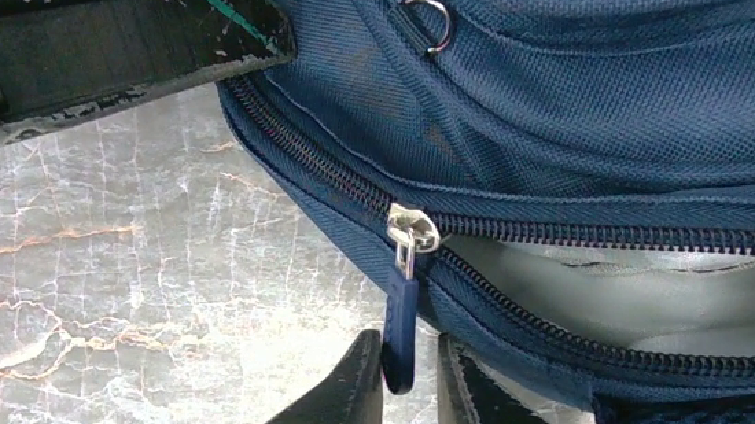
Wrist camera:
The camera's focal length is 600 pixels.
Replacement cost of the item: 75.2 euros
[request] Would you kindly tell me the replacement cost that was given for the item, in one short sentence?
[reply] The replacement cost given is 75.2 euros.
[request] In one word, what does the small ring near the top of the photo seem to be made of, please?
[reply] Metal
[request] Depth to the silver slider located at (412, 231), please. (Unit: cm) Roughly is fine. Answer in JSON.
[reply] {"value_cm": 14}
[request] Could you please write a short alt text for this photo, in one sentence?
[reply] A partly unzipped fabric bag lies on a marbled surface, with its zip pull hanging near a gripper's dark fingers.
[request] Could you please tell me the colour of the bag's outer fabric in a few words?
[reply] Dark navy blue
